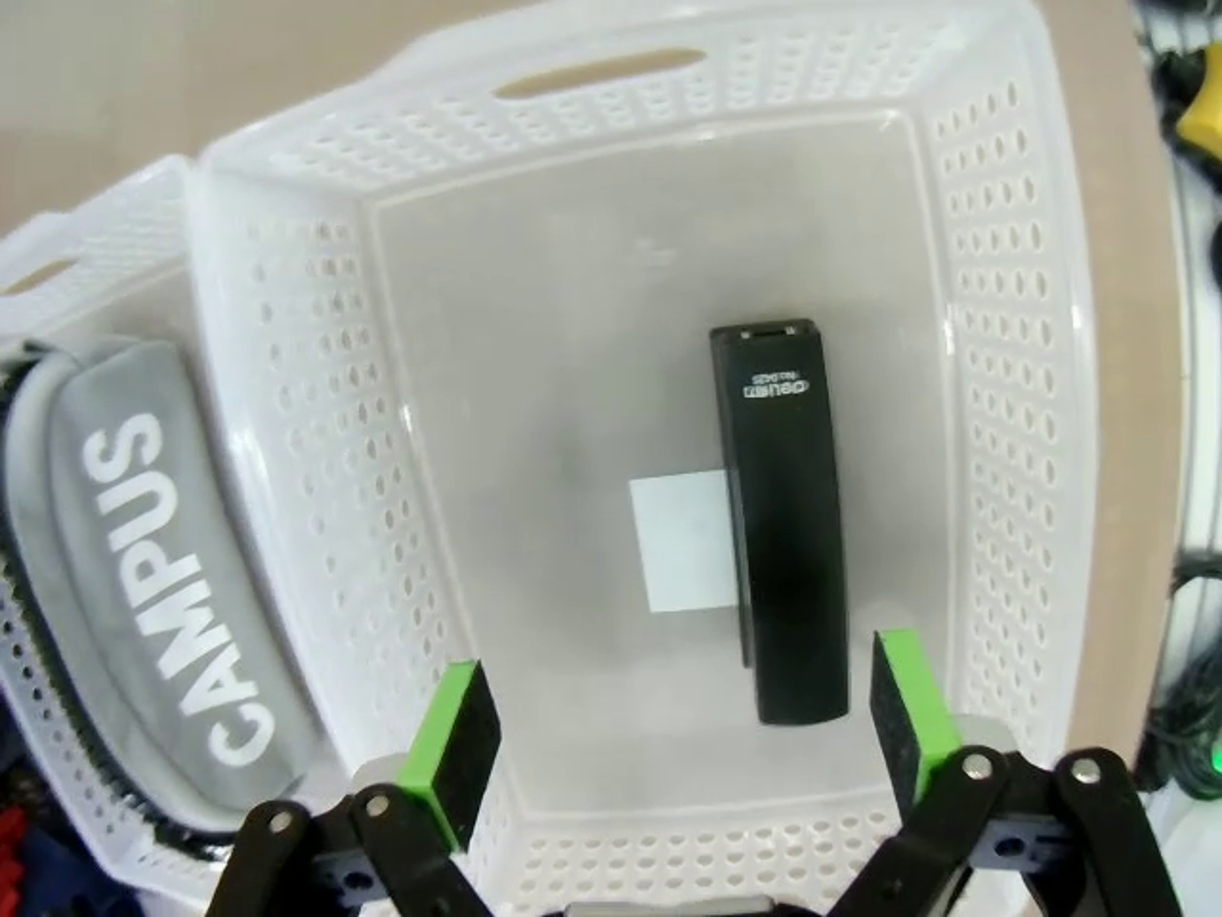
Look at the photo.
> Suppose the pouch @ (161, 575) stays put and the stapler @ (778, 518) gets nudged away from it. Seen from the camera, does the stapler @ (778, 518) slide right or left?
Right.
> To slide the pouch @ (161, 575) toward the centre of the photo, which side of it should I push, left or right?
Left.
